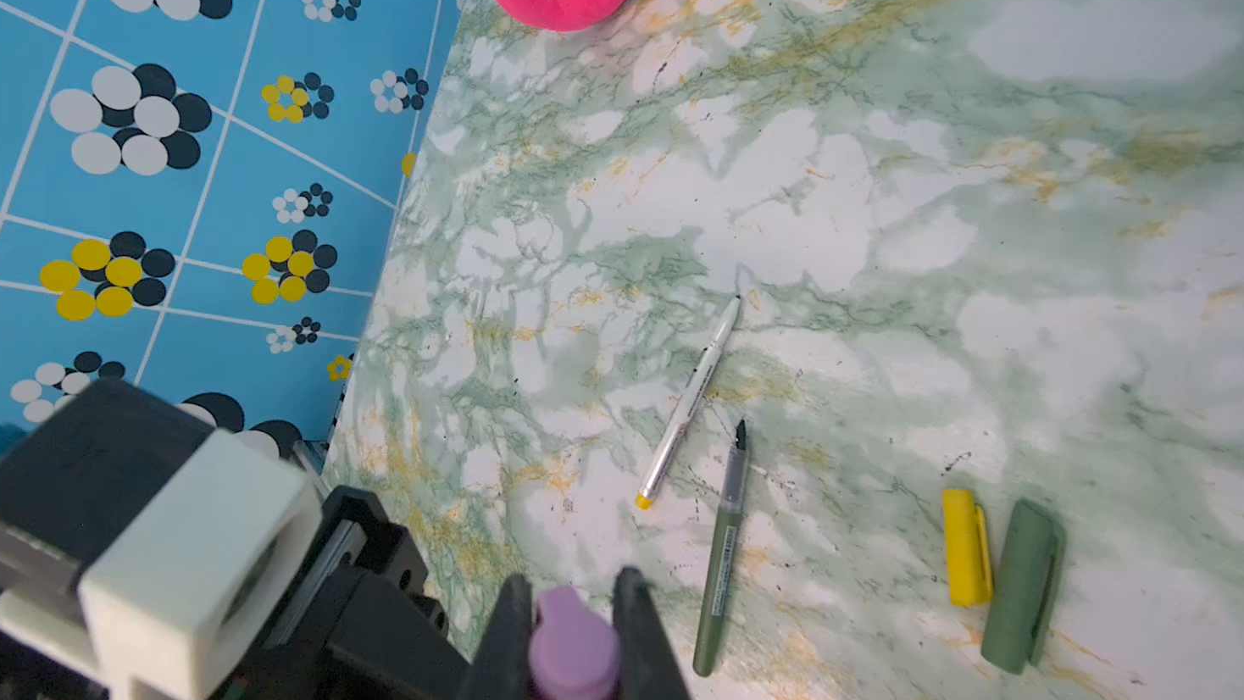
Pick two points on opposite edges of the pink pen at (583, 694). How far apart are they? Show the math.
True size ≈ 1.0 cm
Opposite edges: (530, 692), (614, 696)
Apparent size = √((614 − 530)² + (696 − 692)²) = 84 px
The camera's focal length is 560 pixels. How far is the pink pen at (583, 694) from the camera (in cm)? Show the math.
Depth = focal length × true size / apparent size = 560 × 1.0 / 84 = 6.7 cm
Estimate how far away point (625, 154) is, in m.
0.41
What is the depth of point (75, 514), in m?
0.09
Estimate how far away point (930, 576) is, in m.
0.24
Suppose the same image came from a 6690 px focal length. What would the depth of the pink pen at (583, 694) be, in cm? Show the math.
Depth = focal length × true size / apparent size = 6690 × 1.0 / 84 = 79.6 cm
